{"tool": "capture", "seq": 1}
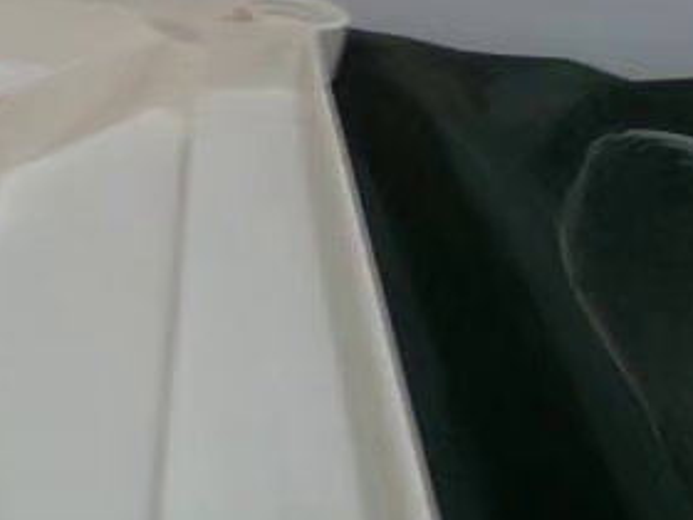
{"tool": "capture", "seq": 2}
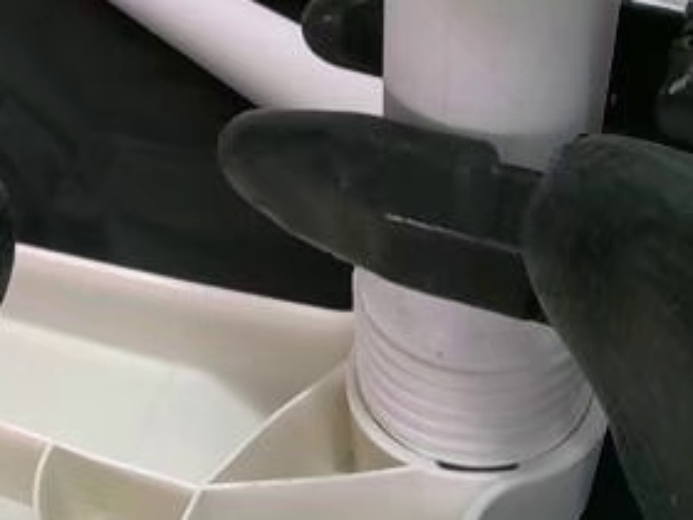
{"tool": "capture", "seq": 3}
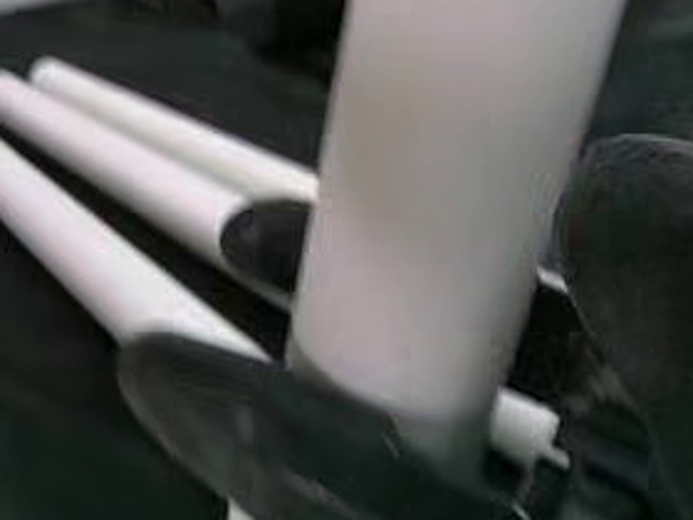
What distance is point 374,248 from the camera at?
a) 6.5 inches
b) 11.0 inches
a)
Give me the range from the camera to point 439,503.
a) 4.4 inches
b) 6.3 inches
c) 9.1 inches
b)
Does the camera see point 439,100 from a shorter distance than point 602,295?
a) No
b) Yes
a)
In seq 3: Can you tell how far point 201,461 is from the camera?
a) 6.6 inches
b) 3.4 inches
a)
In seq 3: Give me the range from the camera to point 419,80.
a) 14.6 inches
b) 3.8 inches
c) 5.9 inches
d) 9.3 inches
c)
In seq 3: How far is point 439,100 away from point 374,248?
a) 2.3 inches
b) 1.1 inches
b)
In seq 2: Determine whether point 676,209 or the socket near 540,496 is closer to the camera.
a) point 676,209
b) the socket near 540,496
a)
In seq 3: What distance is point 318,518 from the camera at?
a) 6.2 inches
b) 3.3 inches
a)
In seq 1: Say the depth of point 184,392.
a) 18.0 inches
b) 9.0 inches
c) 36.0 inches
b)
